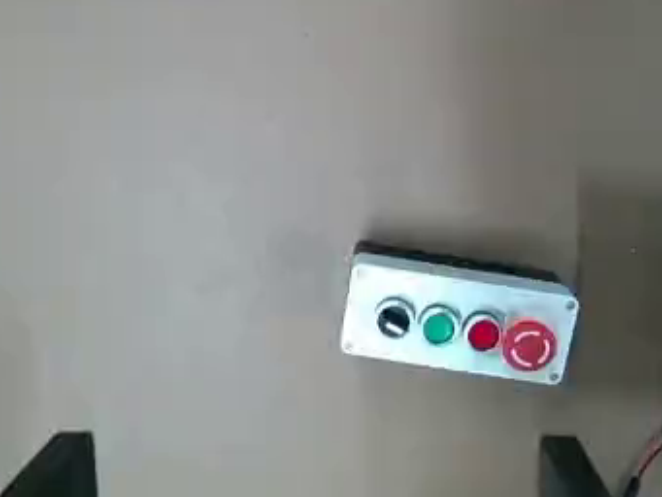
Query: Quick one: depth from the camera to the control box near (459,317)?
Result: Approximately 56 centimetres
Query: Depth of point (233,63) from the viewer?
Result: Approximately 59 centimetres
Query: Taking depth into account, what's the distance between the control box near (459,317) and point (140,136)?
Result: Approximately 29 centimetres
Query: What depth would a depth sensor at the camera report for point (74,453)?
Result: Approximately 14 centimetres
